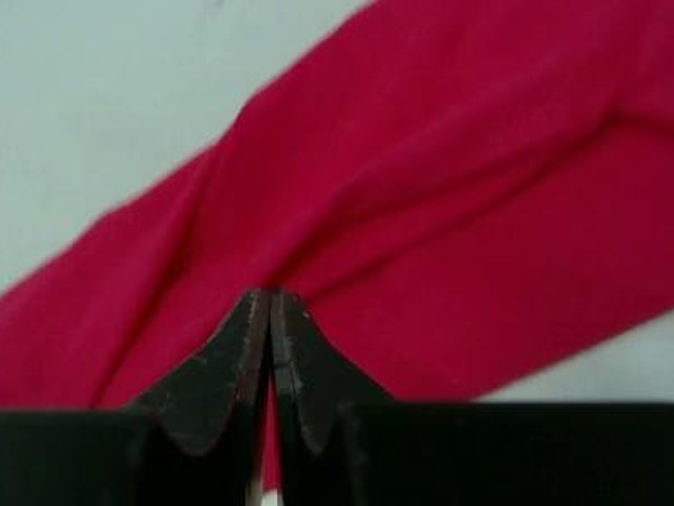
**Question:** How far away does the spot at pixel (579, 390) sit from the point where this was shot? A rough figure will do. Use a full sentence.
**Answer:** The z-distance from the camera to the spot at pixel (579, 390) is 0.24 meters.

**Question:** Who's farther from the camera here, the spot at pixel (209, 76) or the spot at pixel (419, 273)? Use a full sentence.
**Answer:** Of the two, the spot at pixel (209, 76) and the spot at pixel (419, 273), the farther is the spot at pixel (209, 76).

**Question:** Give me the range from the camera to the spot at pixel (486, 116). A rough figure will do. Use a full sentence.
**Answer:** From the lens, the spot at pixel (486, 116) is about 0.26 meters away.

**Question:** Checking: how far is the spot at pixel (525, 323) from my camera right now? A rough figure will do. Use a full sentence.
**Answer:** From the viewpoint of this photo, the spot at pixel (525, 323) is 0.25 meters away.

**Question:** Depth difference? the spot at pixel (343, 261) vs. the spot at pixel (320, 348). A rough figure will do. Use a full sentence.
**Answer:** The range offset of the spot at pixel (343, 261) beyond the spot at pixel (320, 348) is 0.16 meters.

